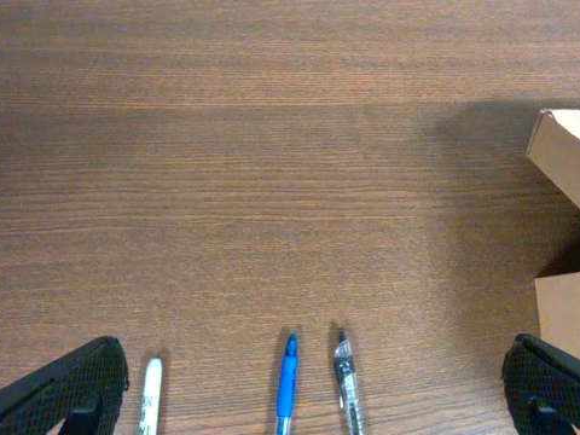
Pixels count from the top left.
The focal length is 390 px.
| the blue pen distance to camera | 27.9 cm |
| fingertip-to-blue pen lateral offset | 2.4 cm to the left |
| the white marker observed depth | 27.3 cm |
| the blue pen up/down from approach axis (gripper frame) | 16.2 cm down |
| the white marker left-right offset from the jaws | 12.1 cm to the left |
